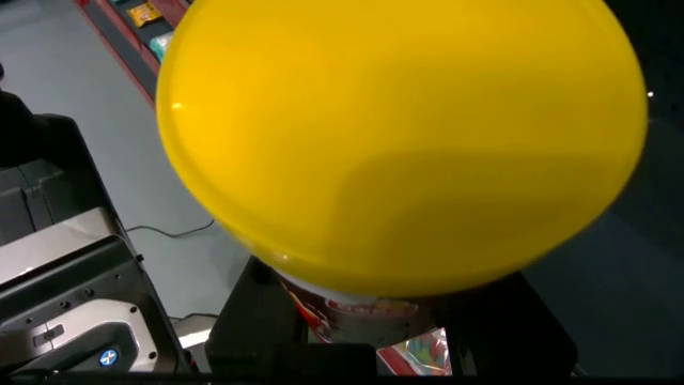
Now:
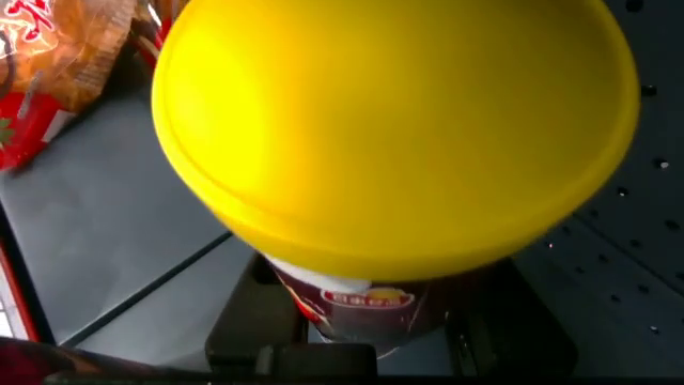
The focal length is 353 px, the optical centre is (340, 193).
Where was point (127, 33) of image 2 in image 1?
out of view
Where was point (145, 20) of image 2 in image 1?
out of view
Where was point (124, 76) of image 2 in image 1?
out of view
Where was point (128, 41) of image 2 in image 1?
out of view
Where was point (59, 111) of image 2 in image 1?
out of view
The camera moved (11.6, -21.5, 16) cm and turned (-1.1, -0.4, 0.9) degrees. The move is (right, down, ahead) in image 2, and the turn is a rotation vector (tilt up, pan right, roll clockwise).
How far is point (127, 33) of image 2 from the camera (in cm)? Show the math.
In image 1: out of view, so can't triangulate
Depth: about 28.1 cm
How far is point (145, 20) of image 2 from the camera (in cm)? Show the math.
In image 1: out of view, so can't triangulate
Depth: about 28.6 cm
